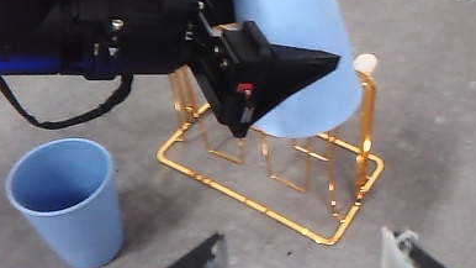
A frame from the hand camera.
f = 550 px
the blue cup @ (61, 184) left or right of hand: Left.
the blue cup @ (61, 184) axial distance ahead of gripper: 34.8 cm.
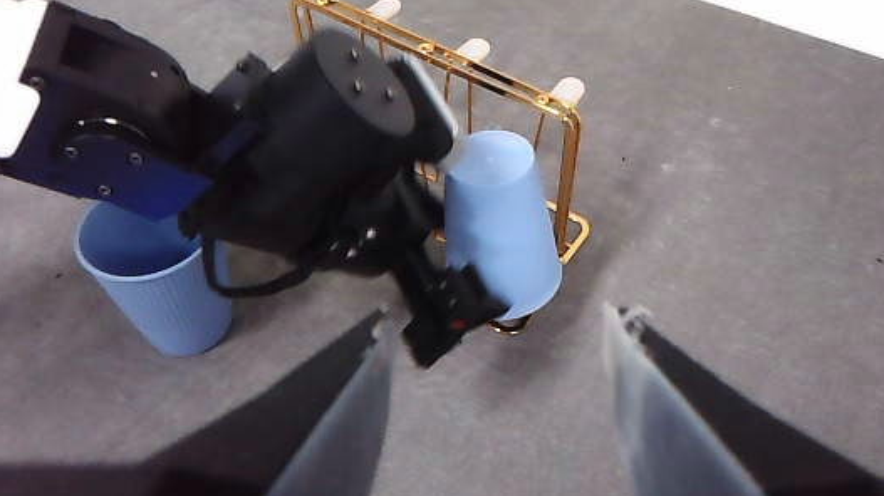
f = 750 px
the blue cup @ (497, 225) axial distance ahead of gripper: 26.9 cm.
